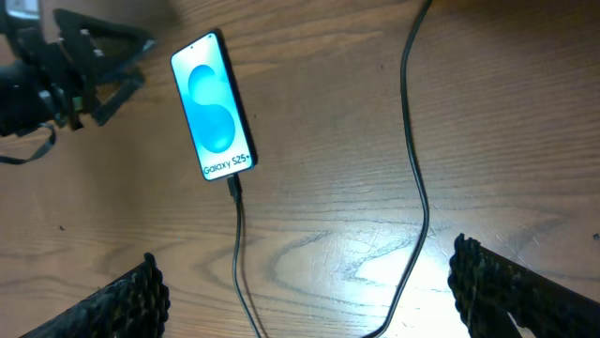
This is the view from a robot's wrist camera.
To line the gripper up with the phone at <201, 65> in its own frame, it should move 4.3 inches to the left and 1.3 inches up.
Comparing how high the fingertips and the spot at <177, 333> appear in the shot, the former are higher.
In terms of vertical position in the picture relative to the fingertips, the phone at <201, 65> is further up.
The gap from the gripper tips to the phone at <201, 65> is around 12.1 inches.
